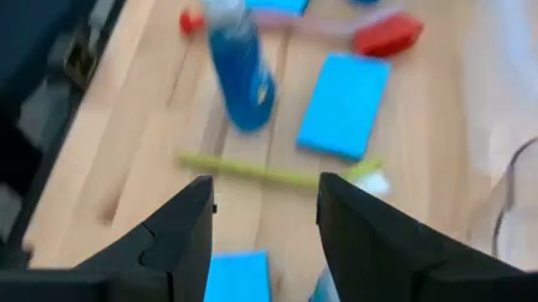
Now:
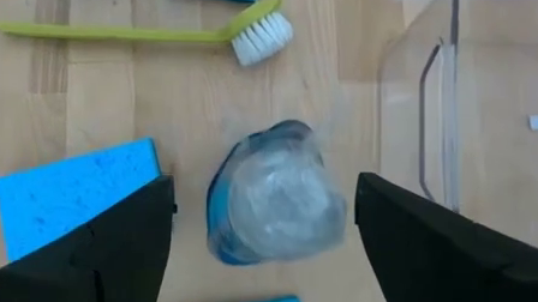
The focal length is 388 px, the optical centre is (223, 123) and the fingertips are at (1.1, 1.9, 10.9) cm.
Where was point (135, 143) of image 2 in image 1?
[254, 253]
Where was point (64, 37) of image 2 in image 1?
[215, 168]
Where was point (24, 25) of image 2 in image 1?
[191, 156]
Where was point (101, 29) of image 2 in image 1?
[243, 166]
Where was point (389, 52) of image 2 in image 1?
[476, 216]
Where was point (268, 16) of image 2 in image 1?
[371, 174]
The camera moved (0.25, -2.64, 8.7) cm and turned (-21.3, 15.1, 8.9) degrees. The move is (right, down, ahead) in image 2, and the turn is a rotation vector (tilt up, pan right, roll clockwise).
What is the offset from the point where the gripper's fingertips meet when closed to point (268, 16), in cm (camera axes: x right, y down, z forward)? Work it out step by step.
Match in image 1: (371, 174)
Lens distortion: small, but the parallax is too slight for a reliable depth
Estimated depth ≈ 23.8 cm
Right of the camera = (x - centre x) · depth / focal length = (268 - 223) · 23.8 / 388 = 2.8 cm
Down from the camera = (y - centre y) · depth / focal length = (16 - 123) · 23.8 / 388 = -6.6 cm
Offset = (right, down, depth) - fingertips = (2.8, -6.6, 23.8) - (1.1, 1.9, 10.9) = (1.7, -8.5, 12.9) cm
Between the fingers? no
